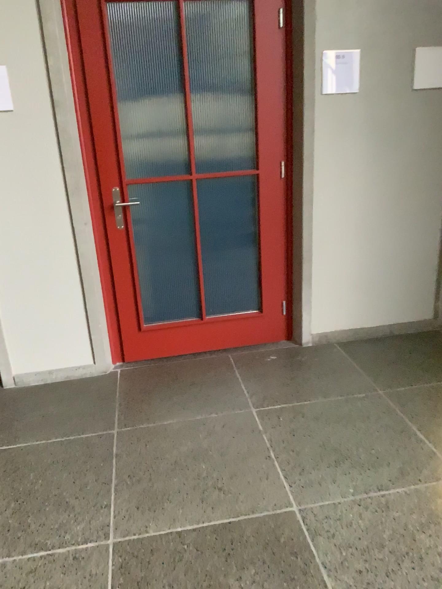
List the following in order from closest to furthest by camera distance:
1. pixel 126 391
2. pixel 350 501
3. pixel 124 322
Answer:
pixel 350 501 → pixel 126 391 → pixel 124 322

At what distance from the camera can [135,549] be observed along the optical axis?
1.71m

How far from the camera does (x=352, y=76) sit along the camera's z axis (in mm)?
2705

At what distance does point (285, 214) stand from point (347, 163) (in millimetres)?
459

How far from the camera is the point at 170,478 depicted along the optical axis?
204 centimetres

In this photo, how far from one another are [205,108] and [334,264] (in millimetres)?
1208

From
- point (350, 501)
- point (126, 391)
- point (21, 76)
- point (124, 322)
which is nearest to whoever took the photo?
point (350, 501)

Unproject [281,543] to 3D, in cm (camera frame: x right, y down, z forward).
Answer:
(21, 89, 171)

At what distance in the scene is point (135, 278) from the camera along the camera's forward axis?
113 inches

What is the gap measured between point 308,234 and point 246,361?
85 centimetres

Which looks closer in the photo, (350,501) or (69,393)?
(350,501)

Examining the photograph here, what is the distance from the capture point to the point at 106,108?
2.60 m

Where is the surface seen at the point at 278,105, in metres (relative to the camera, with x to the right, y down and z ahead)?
(0.32, -1.01, 2.71)

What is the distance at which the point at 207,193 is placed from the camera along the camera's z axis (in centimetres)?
282

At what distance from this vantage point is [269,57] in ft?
8.66

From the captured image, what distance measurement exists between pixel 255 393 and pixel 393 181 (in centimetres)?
151

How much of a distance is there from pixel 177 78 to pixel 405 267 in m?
1.80

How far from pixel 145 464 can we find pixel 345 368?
131cm

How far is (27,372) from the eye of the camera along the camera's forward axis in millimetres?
2871

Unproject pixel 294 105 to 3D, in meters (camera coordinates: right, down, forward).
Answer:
(0.41, -0.99, 2.67)

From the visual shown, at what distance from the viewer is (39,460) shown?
7.20ft

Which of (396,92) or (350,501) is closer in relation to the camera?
(350,501)

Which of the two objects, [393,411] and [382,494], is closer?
[382,494]
